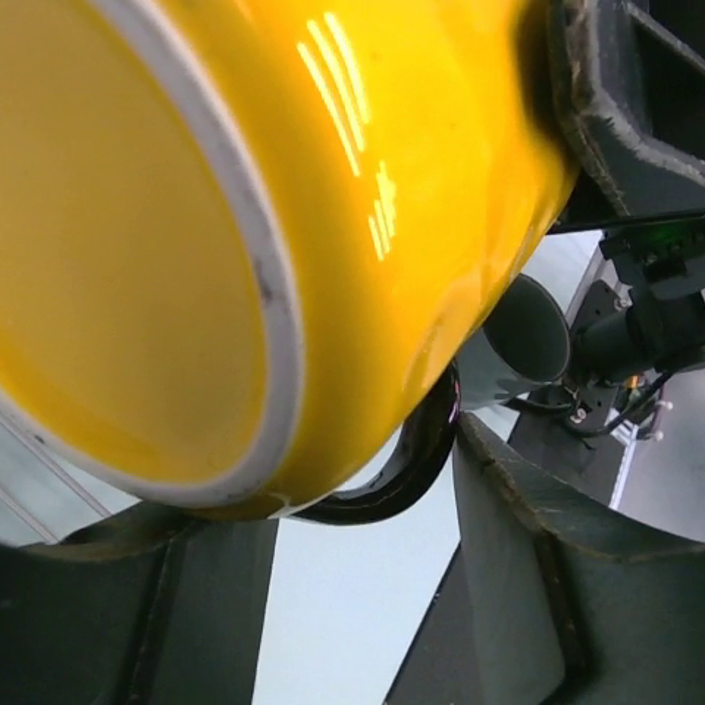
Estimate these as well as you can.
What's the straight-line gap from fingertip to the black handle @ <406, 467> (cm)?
Approx. 2 cm.
